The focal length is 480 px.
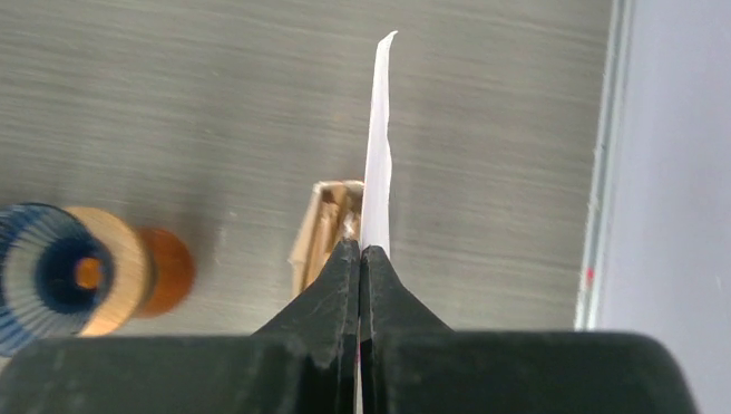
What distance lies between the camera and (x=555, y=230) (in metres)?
0.52

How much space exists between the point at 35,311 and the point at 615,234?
53.2 cm

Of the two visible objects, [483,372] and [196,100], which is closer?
[483,372]

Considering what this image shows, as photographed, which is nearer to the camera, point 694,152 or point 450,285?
point 694,152

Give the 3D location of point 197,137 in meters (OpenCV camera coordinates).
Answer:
(-0.177, -0.073, 0.509)

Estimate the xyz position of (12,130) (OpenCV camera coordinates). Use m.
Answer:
(-0.369, -0.081, 0.502)

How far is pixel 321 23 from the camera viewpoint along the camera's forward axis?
525mm

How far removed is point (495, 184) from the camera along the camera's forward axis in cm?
51.8

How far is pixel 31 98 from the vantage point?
505mm

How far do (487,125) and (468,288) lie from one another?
177mm

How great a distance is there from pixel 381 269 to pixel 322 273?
14 millimetres

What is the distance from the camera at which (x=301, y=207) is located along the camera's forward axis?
0.51 m

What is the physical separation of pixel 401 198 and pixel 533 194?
14.3cm

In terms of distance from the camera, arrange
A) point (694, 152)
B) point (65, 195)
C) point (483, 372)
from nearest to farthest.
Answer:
1. point (483, 372)
2. point (694, 152)
3. point (65, 195)

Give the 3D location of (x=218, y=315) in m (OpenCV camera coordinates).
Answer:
(-0.149, 0.110, 0.495)

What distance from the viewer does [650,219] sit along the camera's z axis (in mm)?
467

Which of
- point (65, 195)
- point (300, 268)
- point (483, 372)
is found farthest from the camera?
point (65, 195)

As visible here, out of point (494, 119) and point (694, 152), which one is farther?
point (494, 119)

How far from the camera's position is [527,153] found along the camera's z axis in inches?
20.56

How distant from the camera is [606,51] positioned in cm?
53.6

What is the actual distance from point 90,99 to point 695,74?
602 mm

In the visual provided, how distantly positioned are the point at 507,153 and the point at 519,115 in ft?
0.15

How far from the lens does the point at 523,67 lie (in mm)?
530
